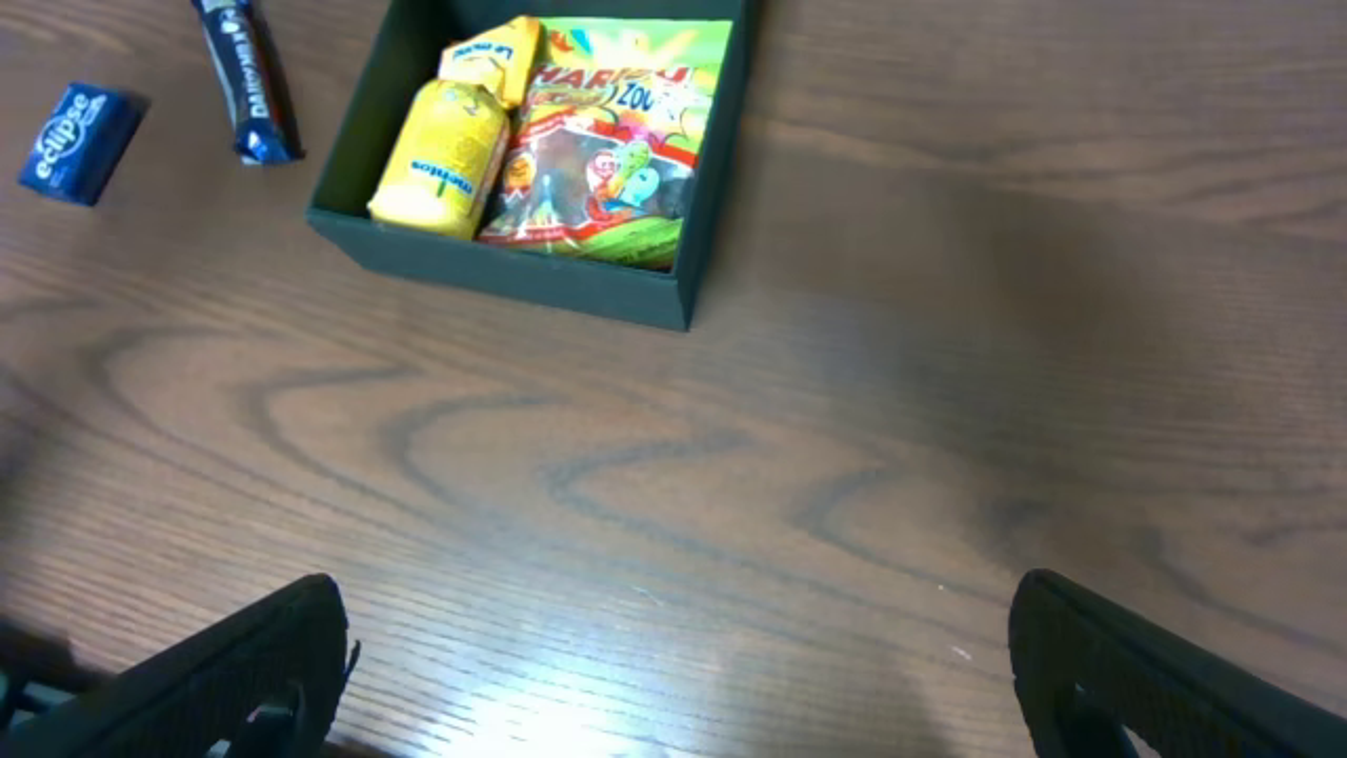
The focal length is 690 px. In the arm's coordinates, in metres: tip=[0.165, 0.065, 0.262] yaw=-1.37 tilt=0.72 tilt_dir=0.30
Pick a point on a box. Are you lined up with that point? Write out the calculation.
Box: at (611, 291)
Spot straight below the gripper: (711, 591)
Error right in the picture ≈ -0.049 m
Error up in the picture ≈ 0.149 m
Picture right, in the arm's axes = (cos(yaw), sin(yaw)) = (cos(-1.37), sin(-1.37)) = (0.199, -0.980)
Picture up, in the arm's axes = (-sin(yaw), cos(yaw)) = (0.980, 0.199)
Move = error right × picture right + error up × picture up = -0.049 × (0.199, -0.980) + 0.149 × (0.980, 0.199) = (0.136, 0.078) m
Goal = tip + move = (0.165, 0.065) + (0.136, 0.078) = (0.301, 0.143) m
Length of the move = √(0.136² + 0.078²) = 0.157 m
Lined up (within 0.02 m)? 0.157 ≥ 0.02, so no
